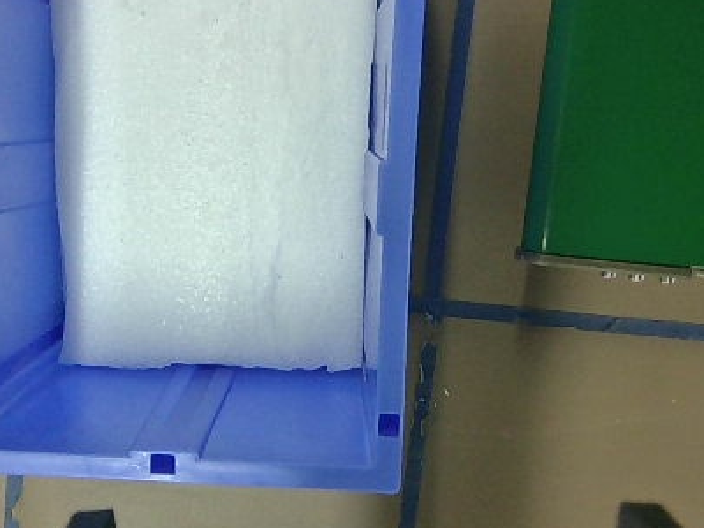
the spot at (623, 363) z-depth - 49 cm
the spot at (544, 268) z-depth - 48 cm
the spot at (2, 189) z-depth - 38 cm
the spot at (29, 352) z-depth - 41 cm
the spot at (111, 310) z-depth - 44 cm
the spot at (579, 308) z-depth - 49 cm
